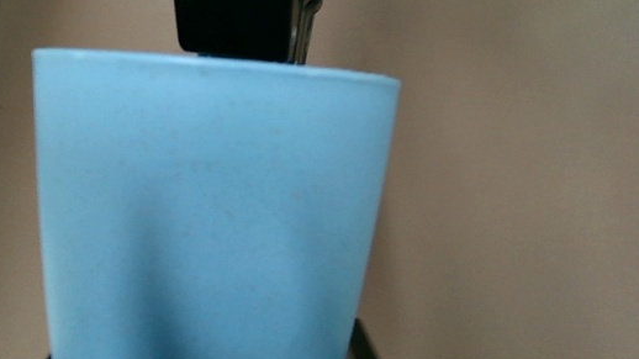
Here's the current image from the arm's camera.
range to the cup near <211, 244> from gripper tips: 8.4 cm
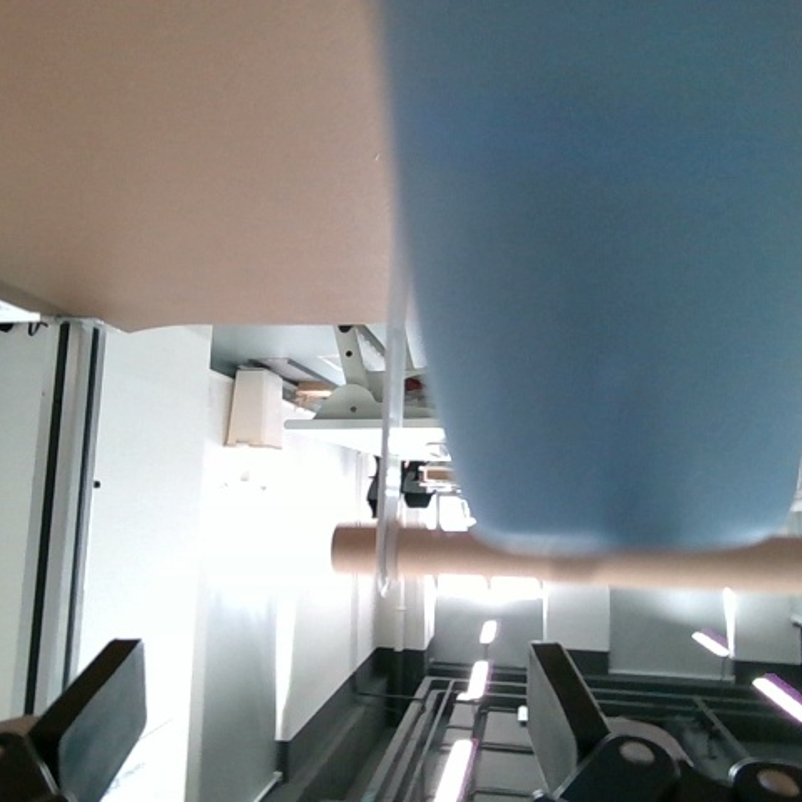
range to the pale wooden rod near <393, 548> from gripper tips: 3.1 cm
